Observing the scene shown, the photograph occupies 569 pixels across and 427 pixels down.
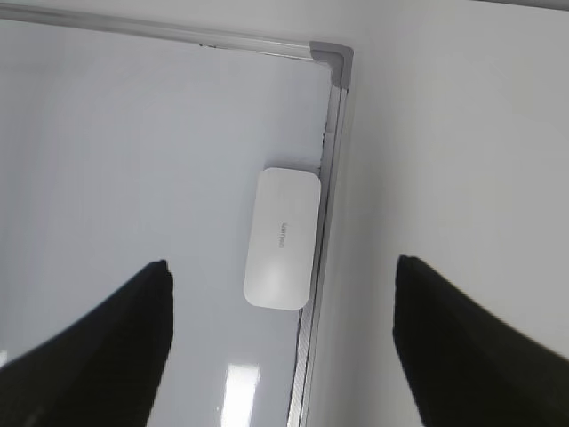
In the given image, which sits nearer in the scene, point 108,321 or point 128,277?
point 108,321

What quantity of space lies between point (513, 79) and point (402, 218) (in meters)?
0.19

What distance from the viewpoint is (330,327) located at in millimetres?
422

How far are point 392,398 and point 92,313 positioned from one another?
38.7 centimetres

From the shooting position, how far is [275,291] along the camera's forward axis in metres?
0.41

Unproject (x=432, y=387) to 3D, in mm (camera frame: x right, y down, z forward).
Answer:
(32, 42, 98)

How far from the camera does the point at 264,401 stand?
0.41m

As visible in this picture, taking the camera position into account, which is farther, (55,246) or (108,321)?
(55,246)

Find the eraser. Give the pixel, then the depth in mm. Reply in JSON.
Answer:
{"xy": [283, 237], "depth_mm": 417}

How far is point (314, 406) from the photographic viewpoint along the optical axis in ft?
1.35

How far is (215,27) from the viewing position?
0.46 metres

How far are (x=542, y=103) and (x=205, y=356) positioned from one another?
42.2 centimetres

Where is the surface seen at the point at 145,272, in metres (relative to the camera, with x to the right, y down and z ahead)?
(-0.035, 0.019, 0.108)

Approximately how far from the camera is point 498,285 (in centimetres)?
42.7

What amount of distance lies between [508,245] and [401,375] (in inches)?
6.48

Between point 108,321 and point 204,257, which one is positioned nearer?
point 108,321

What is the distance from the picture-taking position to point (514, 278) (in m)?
0.43

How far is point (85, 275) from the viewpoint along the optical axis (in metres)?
0.43
